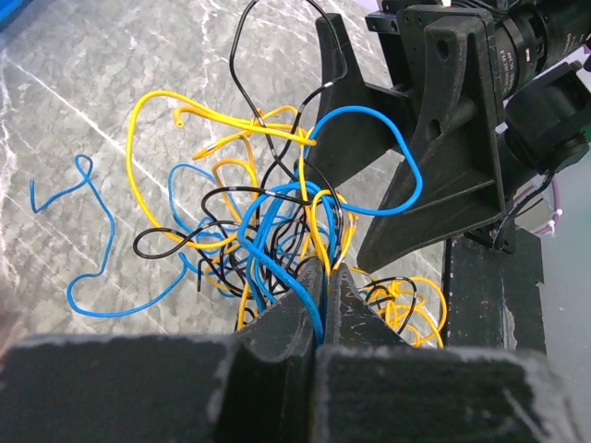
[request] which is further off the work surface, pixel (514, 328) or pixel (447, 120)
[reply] pixel (447, 120)
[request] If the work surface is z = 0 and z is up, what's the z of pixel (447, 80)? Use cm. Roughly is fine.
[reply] 21
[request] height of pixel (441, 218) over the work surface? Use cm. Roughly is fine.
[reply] 15
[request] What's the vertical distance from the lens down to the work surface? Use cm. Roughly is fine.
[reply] 29
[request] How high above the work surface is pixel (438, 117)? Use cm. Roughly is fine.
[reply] 19
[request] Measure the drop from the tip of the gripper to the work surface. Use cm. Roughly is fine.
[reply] 16
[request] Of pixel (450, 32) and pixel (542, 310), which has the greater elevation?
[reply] pixel (450, 32)
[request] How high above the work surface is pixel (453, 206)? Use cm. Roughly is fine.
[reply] 15
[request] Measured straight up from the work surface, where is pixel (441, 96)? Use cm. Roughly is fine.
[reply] 20
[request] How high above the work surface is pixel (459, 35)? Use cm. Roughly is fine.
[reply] 22
